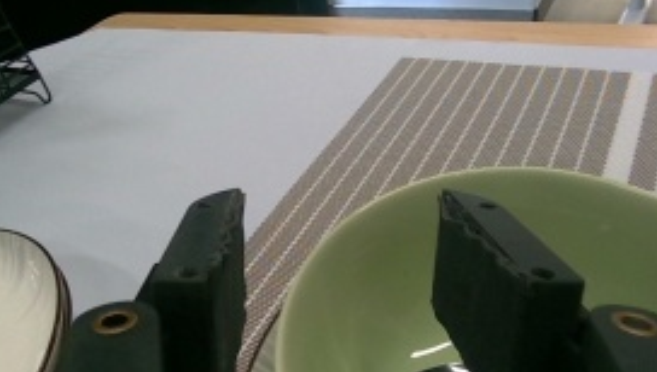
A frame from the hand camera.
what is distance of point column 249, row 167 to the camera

32.9 cm

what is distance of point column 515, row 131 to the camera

30.8 cm

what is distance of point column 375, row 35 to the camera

49.1 cm

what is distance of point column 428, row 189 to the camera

17.5 cm

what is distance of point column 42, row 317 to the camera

23.0 cm

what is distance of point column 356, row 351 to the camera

17.1 cm

